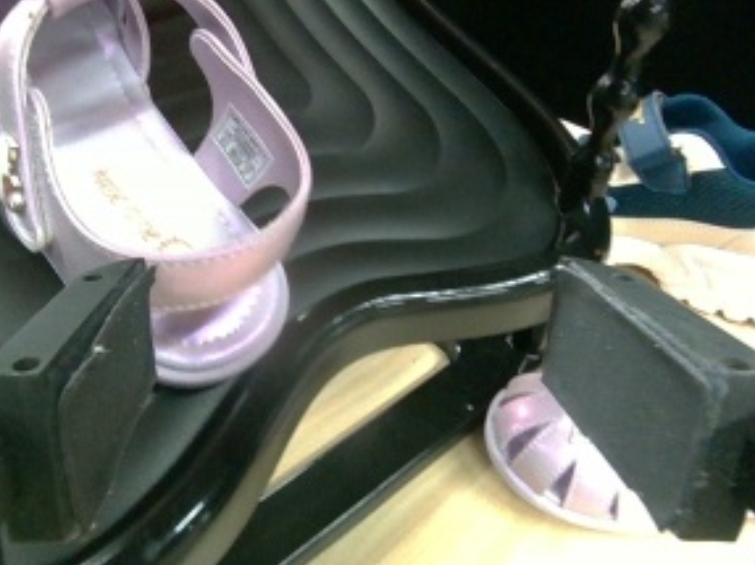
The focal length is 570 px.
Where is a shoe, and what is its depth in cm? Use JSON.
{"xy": [9, 24], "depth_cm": 11.4}
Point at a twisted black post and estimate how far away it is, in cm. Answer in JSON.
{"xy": [640, 22], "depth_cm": 18.7}
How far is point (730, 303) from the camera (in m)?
0.310
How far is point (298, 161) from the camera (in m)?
0.134
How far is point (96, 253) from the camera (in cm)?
10.8
